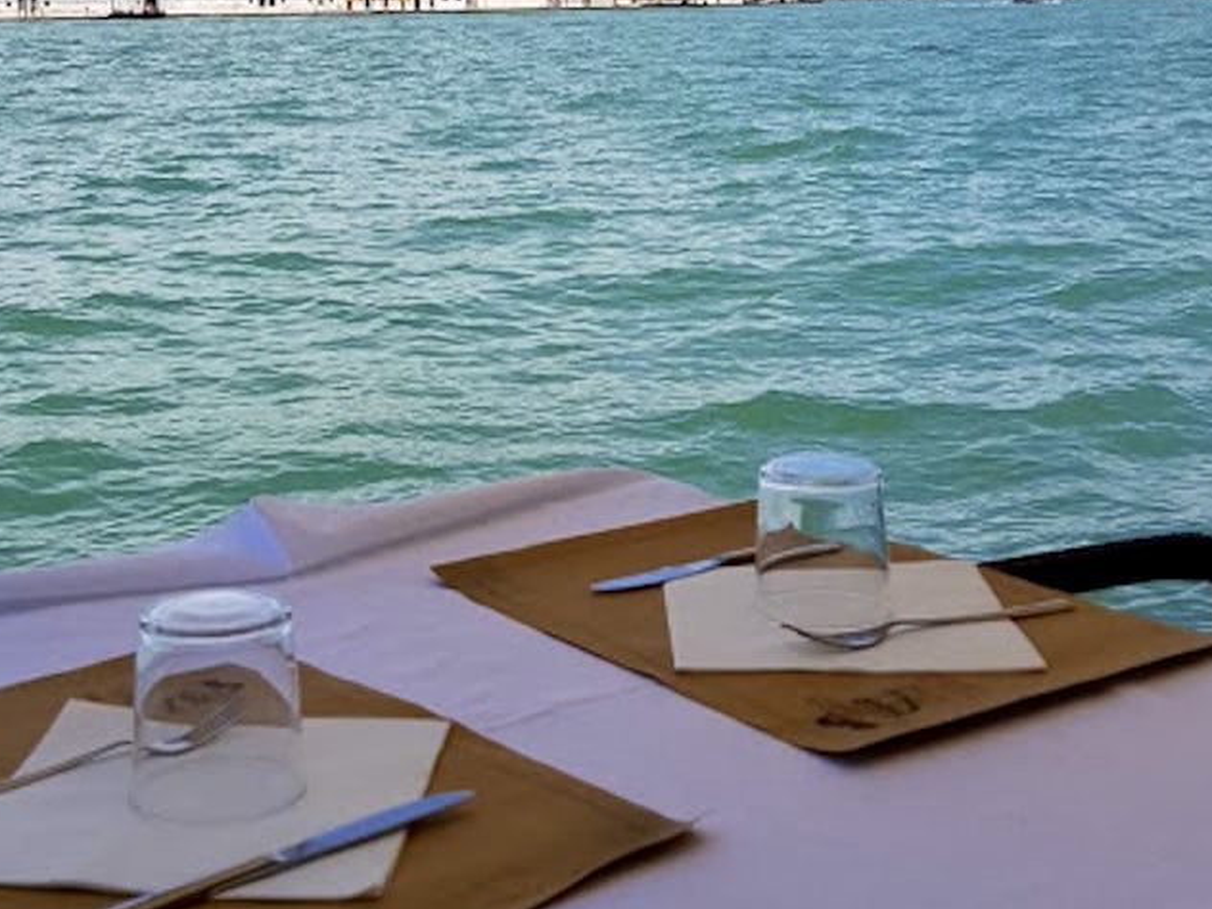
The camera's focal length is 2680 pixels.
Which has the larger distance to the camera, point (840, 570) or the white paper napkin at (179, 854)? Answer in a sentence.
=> Point (840, 570) is further away.
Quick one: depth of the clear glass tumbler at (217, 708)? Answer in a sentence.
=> It's 120.4 cm away.
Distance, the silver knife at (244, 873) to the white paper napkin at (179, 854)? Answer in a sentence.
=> I get 3.8 cm.
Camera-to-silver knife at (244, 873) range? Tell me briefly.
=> 112.9 cm or so.
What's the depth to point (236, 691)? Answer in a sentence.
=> It's about 120.6 cm away.
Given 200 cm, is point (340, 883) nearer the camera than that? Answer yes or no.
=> yes
